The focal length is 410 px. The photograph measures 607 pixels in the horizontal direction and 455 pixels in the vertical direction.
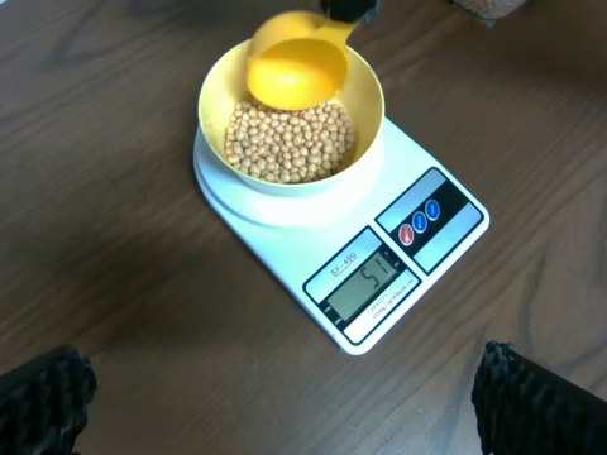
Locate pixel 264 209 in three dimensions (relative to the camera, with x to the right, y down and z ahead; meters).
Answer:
(-0.027, -0.013, 0.284)

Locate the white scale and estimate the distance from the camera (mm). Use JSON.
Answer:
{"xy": [454, 240], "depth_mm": 303}

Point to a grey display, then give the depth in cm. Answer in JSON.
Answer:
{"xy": [371, 290], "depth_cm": 28.7}

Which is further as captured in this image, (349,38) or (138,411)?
(349,38)

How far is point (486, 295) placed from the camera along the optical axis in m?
0.305

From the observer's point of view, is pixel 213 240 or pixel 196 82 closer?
pixel 213 240

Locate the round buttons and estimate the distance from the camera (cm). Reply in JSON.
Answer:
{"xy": [421, 220], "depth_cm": 30.4}

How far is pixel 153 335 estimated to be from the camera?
285 millimetres

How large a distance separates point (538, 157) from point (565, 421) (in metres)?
0.329

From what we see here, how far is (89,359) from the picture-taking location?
0.907 feet

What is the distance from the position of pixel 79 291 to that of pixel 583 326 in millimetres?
366

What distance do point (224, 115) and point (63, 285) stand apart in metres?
0.172

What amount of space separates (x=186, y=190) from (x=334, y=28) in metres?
0.169

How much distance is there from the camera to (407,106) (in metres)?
0.366

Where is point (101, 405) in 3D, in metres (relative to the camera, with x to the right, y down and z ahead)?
(-0.135, 0.119, 0.267)

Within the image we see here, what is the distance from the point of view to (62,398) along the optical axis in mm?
85

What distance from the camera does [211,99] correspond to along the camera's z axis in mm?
275

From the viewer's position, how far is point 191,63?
1.234 feet

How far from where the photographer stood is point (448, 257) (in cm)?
29.9

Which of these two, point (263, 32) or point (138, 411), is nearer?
point (263, 32)
